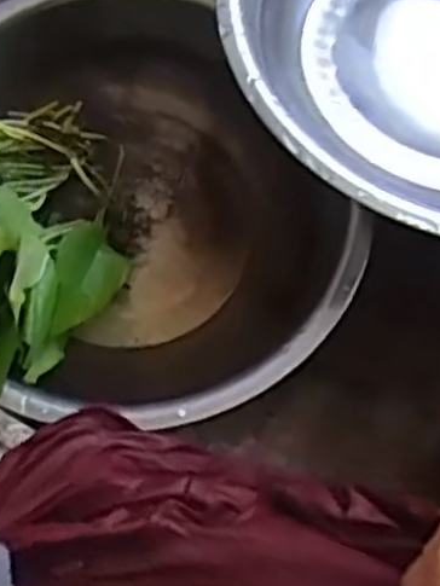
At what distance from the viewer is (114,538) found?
0.532m

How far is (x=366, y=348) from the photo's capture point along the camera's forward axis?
686mm

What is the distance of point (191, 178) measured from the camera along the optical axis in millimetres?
756

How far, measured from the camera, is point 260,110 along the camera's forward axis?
1.849ft

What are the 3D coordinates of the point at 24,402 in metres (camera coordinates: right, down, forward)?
(-0.134, 0.074, 0.598)

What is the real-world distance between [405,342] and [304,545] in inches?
7.75

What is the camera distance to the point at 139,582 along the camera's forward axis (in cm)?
52.2

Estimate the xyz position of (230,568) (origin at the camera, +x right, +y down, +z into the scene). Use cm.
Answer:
(0.3, 15.0, 52.3)

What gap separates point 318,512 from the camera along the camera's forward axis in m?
0.552

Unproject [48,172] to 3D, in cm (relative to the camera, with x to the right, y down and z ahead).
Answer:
(-13.8, -9.7, 68.2)

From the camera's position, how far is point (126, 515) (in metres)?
0.547

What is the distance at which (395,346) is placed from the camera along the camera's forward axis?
0.679 m

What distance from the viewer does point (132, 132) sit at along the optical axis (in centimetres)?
76.3

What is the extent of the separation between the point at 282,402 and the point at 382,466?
0.085m

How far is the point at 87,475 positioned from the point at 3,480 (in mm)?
52
